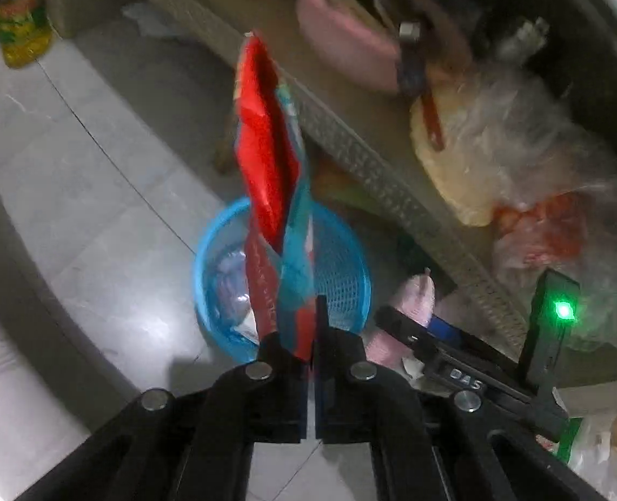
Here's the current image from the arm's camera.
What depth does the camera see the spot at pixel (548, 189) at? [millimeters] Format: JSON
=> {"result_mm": 303}
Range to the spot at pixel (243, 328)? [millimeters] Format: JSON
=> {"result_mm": 545}
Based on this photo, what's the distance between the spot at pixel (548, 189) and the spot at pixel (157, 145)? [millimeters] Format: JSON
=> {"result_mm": 713}
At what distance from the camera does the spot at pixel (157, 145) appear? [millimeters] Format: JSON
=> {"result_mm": 643}
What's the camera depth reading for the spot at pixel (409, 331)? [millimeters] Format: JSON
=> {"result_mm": 230}
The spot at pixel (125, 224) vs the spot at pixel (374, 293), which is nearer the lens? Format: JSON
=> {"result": "spot at pixel (125, 224)"}
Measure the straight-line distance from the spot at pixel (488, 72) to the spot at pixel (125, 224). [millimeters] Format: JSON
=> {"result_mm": 649}
